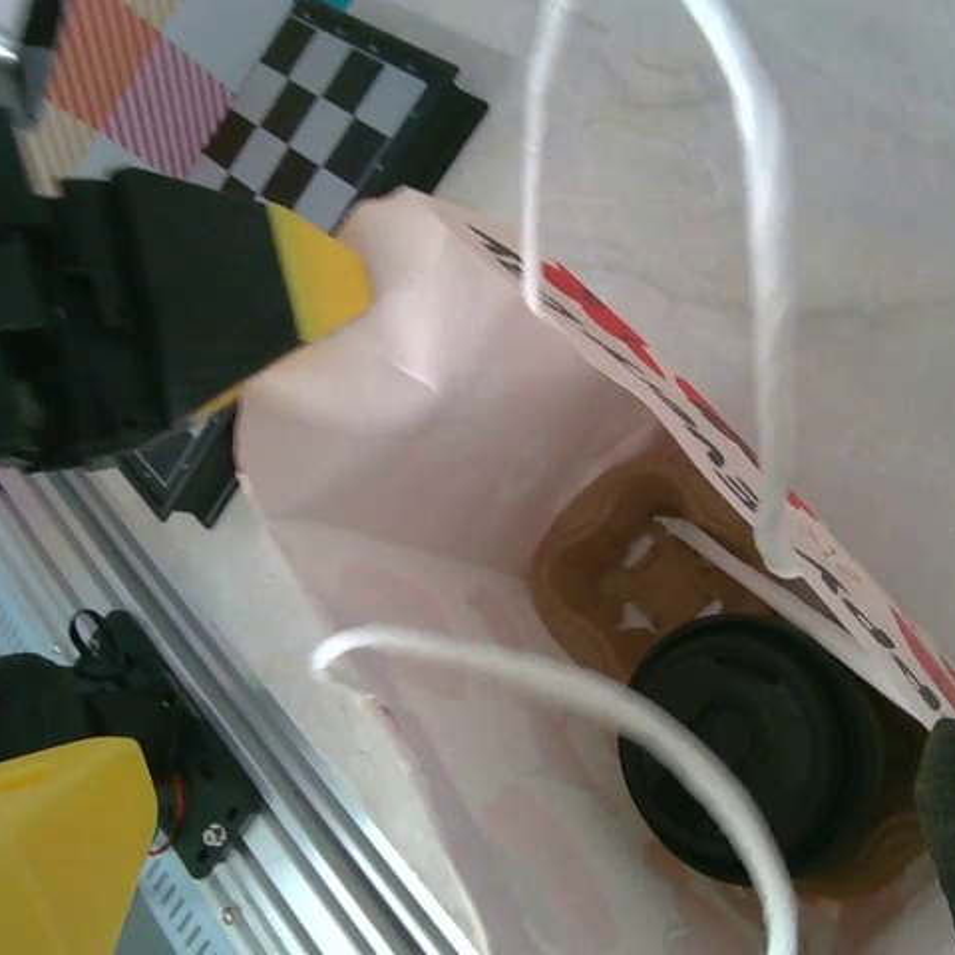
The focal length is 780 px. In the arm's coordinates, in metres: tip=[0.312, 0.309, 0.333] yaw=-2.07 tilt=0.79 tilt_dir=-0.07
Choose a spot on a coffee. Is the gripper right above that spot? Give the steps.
Coffee: at (745, 737)
Where the gripper would land: (758, 707)
Gap right in the picture: about -0.006 m
Gap up in the picture: about -0.010 m
Picture right, in the arm's axes = (cos(yaw), sin(yaw)) = (cos(-2.07), sin(-2.07)) = (-0.479, -0.878)
Picture up, in the arm's axes = (-sin(yaw), cos(yaw)) = (0.878, -0.479)
Move = gap right * picture right + gap up * picture up = -0.006 * (-0.479, -0.878) + (-0.010) * (0.878, -0.479) = (-0.006, 0.010) m
Target = tip + move = (0.312, 0.309) + (-0.006, 0.010) = (0.306, 0.319) m
Length of the move = sqrt((-0.006)^2 + 0.010^2) = 0.012 m
Lined up (within 0.02 m)? 0.012 < 0.02, so yes
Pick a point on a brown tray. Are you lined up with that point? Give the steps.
Brown tray: at (595, 568)
Where the gripper would land: (758, 707)
Gap right in the picture: about -0.087 m
Gap up in the picture: about 0.063 m
Picture right, in the arm's axes = (cos(yaw), sin(yaw)) = (cos(-2.07), sin(-2.07)) = (-0.479, -0.878)
Picture up, in the arm's axes = (-sin(yaw), cos(yaw)) = (0.878, -0.479)
Move = gap right * picture right + gap up * picture up = -0.087 * (-0.479, -0.878) + 0.063 * (0.878, -0.479) = (0.097, 0.046) m
Target = tip + move = (0.312, 0.309) + (0.097, 0.046) = (0.409, 0.355) m
Length of the move = sqrt(0.097^2 + 0.046^2) = 0.107 m
Lined up (within 0.02 m)? 0.107 >= 0.02, so no
